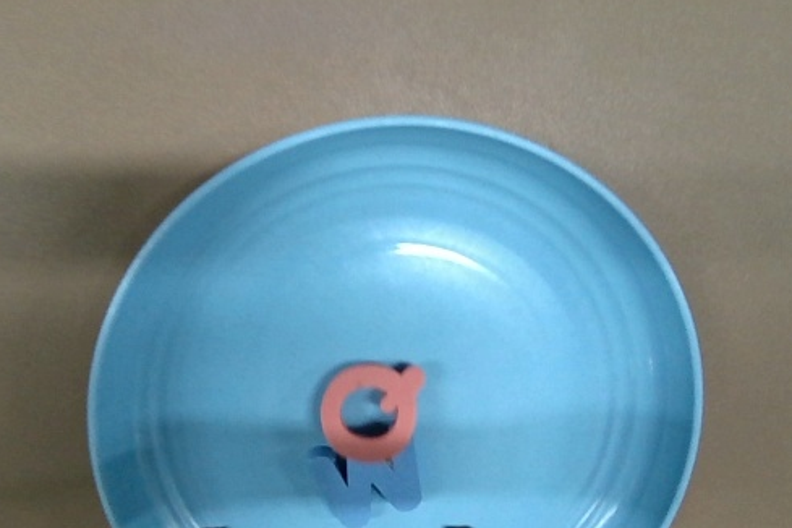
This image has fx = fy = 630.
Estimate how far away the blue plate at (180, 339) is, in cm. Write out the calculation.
Actual size: about 19.5 cm
Opposite edges: (107, 517), (678, 283)
Apparent size = sqrt((678 - 107)^2 + (517 - 283)^2) = 617 px
Distance from the camera = focal length * actual size / apparent size = 630 * 19.5 / 617 = 19.9 cm
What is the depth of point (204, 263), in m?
0.20
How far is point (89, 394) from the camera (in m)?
0.19
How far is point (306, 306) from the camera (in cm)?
20.8
